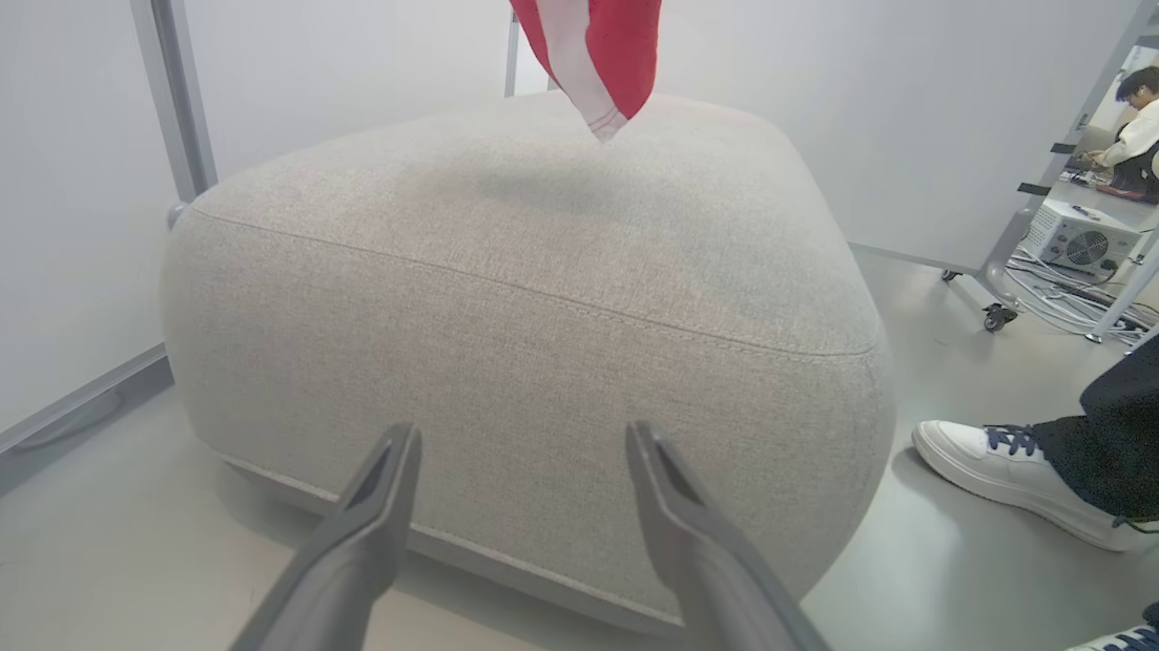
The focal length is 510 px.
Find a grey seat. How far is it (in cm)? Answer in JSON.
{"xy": [491, 279], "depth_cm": 31.4}
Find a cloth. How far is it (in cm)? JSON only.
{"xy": [588, 35], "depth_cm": 32.4}
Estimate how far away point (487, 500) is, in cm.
37.1
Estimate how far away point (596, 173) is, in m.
0.407
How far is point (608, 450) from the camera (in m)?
0.313
